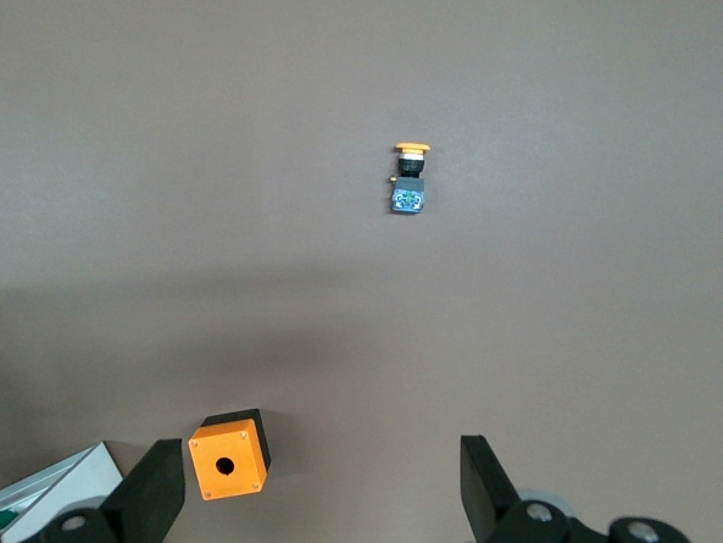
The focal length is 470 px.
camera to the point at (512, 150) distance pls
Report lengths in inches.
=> About 21.8in.
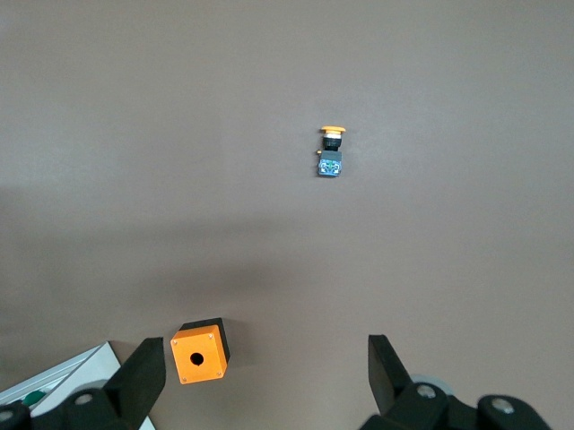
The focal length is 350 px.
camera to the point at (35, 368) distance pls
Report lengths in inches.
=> About 24.8in.
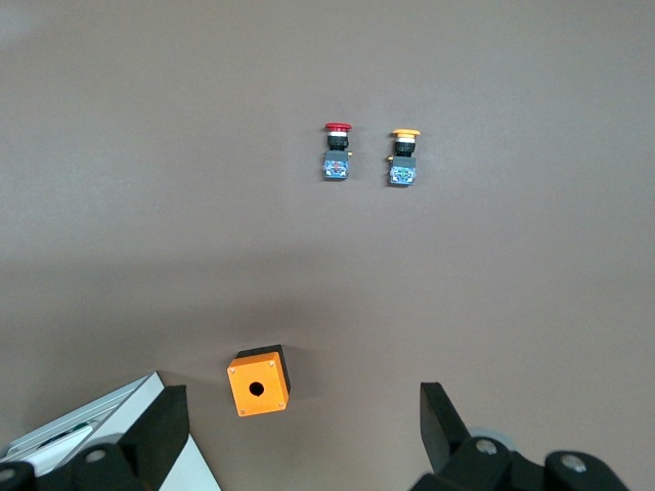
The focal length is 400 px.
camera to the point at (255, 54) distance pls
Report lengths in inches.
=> About 22.5in.
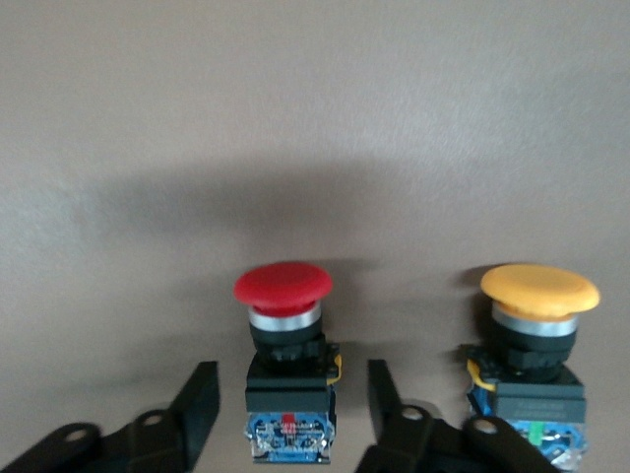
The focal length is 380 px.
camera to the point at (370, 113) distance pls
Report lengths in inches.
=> About 6.0in.
